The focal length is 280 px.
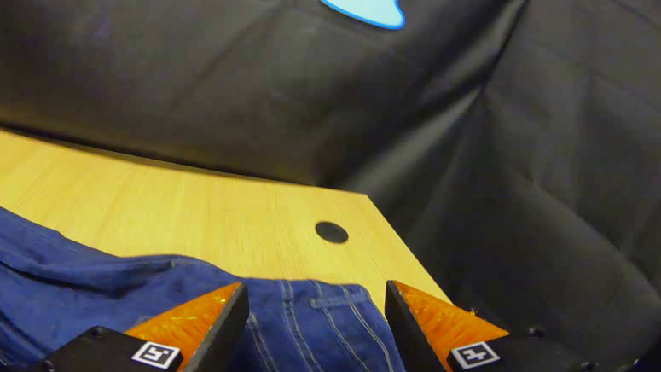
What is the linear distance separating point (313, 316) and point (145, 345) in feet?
0.619

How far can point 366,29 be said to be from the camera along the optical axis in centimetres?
37.4

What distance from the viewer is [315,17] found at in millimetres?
337

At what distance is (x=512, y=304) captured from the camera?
0.539 meters

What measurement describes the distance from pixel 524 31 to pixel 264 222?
885 millimetres

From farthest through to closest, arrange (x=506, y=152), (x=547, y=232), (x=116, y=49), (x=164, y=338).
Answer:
1. (x=506, y=152)
2. (x=547, y=232)
3. (x=116, y=49)
4. (x=164, y=338)

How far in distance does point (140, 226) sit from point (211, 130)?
205 millimetres

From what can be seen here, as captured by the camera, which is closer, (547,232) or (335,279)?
(335,279)

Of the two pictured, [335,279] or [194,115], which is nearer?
[335,279]

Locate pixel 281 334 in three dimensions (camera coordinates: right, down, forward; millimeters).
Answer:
(-42, 149, 204)

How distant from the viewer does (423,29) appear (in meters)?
0.411

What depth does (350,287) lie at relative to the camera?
0.269 metres

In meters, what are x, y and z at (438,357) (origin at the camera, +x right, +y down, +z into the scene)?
(0.039, 0.071, 0.074)

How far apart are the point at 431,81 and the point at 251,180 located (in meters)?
0.423

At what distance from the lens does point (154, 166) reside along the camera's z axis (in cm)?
38.7

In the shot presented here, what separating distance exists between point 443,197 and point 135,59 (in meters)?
0.782

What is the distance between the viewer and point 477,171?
65.6 centimetres

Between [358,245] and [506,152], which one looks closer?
[358,245]

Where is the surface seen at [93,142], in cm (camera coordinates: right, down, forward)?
(-40.9, -7.7, 33.1)

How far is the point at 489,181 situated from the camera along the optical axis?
0.631 metres

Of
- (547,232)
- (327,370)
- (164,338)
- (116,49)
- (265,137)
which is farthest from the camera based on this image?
(547,232)

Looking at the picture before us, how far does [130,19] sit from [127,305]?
1.330 feet

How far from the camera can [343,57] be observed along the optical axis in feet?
1.284
